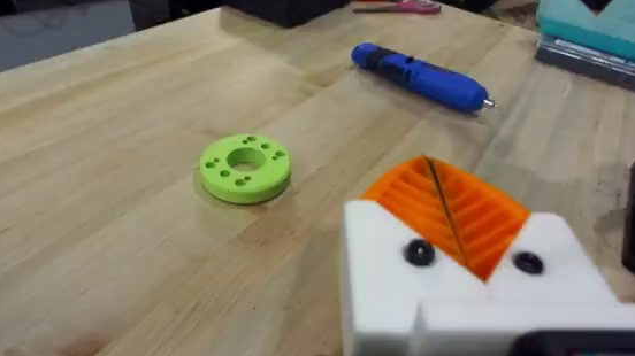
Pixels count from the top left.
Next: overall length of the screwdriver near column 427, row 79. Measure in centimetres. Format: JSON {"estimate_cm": 22.1}
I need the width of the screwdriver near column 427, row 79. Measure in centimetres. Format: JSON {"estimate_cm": 4.4}
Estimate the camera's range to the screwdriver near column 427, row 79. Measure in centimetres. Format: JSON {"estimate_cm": 56.8}
